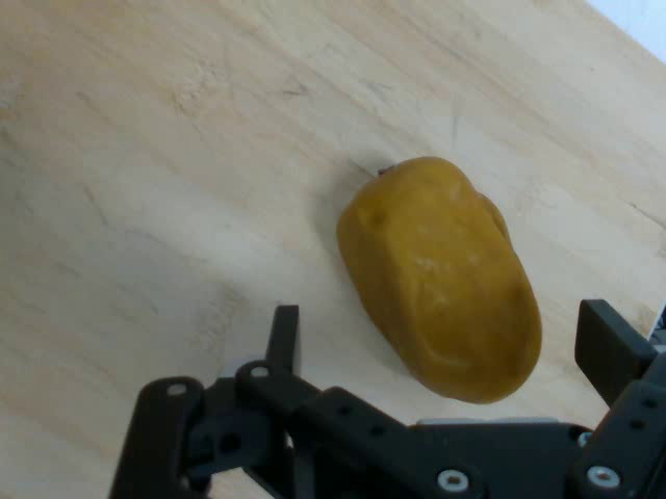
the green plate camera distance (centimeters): no green plate visible
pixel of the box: no box in view
the surface at (111,178) distance from viewpoint (centimeters): 23.6
can see the yellow-brown potato: YES
the surface at (459,208) distance from lens (centimeters): 21.7
